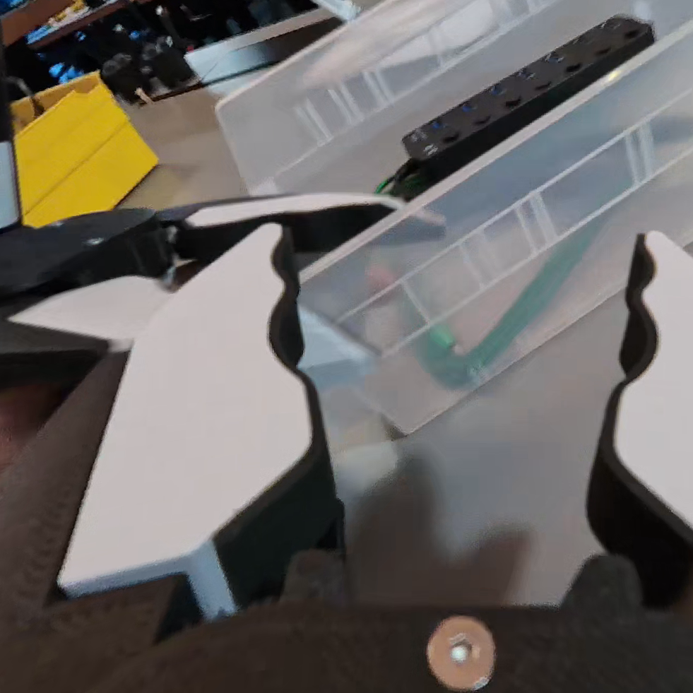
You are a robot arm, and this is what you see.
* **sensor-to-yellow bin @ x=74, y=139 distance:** 0.583 m.
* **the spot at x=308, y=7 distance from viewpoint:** 2.266 m.
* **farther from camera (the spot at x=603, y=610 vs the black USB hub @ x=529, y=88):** The black USB hub @ x=529, y=88.
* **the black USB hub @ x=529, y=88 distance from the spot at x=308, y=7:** 2.346 m.
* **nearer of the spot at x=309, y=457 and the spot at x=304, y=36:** The spot at x=309, y=457.
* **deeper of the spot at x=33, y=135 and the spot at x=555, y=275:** The spot at x=33, y=135.
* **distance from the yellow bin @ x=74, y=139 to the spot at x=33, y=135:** 0.035 m.
